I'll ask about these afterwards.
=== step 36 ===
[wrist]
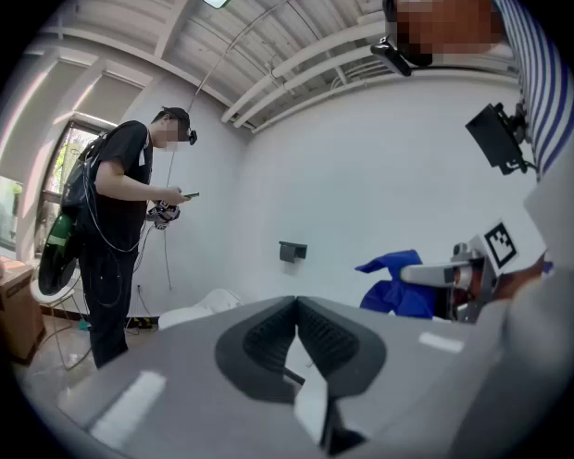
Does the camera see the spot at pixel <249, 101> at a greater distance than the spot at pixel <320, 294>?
Yes
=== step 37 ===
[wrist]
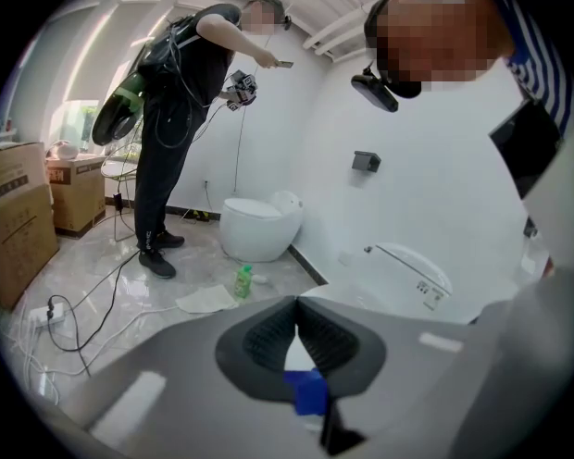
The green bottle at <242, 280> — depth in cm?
Roughly 75.0 cm
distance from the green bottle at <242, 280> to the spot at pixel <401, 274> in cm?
Roughly 77.6 cm
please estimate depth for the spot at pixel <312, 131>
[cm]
Roughly 141.5 cm
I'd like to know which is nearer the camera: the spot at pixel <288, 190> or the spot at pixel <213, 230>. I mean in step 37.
The spot at pixel <213, 230>
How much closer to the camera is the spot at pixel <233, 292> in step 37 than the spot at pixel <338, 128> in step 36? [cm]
18.6 cm
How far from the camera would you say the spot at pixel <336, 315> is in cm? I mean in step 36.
Roughly 7.3 cm
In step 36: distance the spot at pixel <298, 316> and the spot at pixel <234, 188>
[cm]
Roughly 188.8 cm
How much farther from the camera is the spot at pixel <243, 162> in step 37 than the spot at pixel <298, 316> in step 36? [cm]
136.9 cm
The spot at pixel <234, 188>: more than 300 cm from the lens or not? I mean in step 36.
No
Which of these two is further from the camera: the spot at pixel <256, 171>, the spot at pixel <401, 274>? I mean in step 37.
The spot at pixel <256, 171>
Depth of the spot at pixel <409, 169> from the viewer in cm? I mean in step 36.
Roughly 62.3 cm
